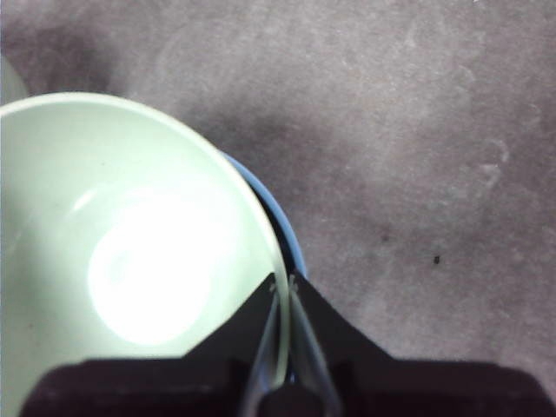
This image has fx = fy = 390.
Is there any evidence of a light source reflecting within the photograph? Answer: Yes, a bright white glare is reflected on the inside of the bowl at the left.
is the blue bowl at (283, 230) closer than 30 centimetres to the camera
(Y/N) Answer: Y
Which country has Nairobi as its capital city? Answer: Kenya
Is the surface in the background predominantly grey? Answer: Yes, the background surface is predominantly grey.
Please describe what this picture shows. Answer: The picture shows a pale green bowl held near dark gripper fingers, with a blue-rimmed object partly visible behind it, above a mottled grey surface.
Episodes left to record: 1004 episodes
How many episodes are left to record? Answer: There are 1004 episodes left to record.
